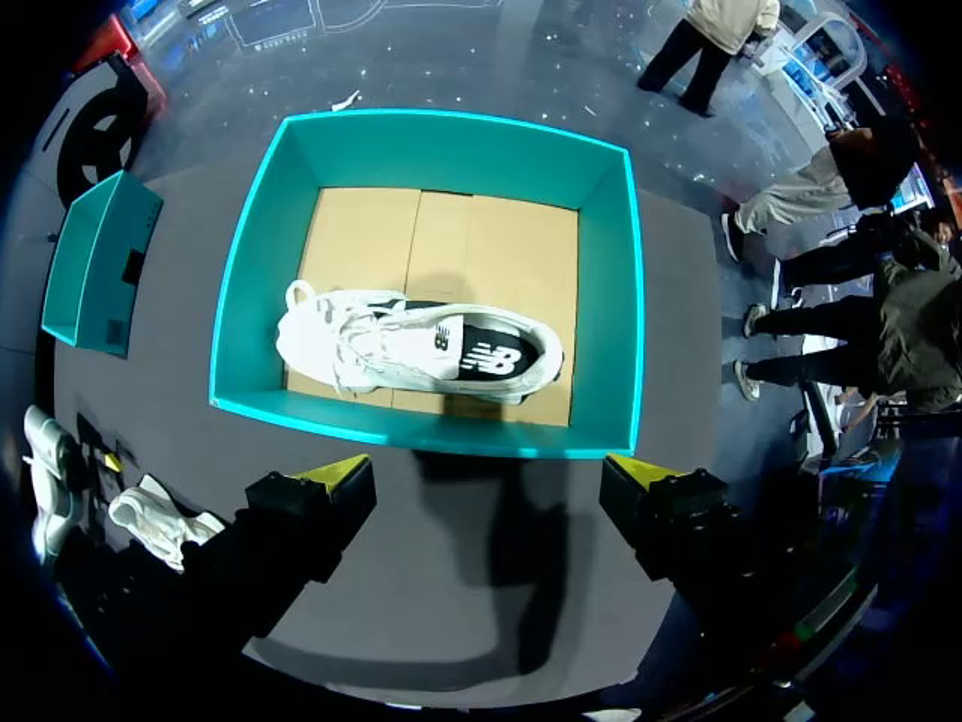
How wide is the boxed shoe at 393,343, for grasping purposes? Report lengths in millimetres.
Approx. 73 mm
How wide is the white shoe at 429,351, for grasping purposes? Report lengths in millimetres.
Approx. 73 mm
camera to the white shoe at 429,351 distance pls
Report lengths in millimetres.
Approx. 258 mm
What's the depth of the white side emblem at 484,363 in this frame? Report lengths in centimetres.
Approx. 31.6 cm
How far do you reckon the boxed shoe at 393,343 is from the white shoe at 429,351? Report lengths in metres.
Approx. 0.033 m
